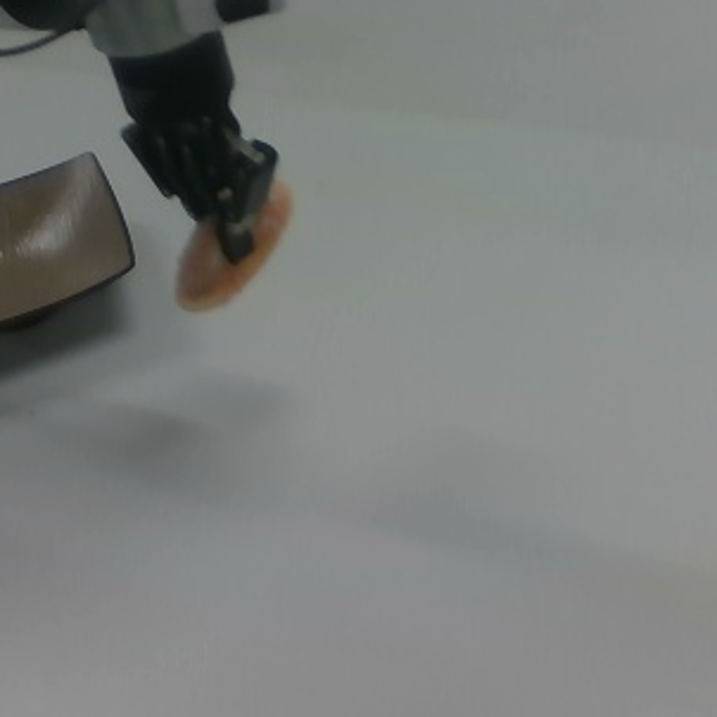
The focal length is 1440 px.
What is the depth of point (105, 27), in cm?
87.0
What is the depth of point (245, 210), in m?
0.938
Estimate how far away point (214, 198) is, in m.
0.951
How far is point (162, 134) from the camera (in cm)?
94.9
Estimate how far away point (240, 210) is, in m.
0.940
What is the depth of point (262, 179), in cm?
93.3
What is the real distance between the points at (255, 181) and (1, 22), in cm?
21.1
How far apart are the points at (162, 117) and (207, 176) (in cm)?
6.0
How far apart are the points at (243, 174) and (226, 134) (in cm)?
3.0
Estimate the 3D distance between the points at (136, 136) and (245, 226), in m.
0.098
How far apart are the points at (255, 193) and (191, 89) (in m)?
0.084
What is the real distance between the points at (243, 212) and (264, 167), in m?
0.039
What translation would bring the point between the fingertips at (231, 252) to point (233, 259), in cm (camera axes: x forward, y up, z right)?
-1.9, -0.4, 0.2
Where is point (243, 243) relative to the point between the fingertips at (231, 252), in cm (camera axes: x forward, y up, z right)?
-2.6, 0.8, 0.9
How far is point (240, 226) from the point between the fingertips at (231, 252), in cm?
3.4
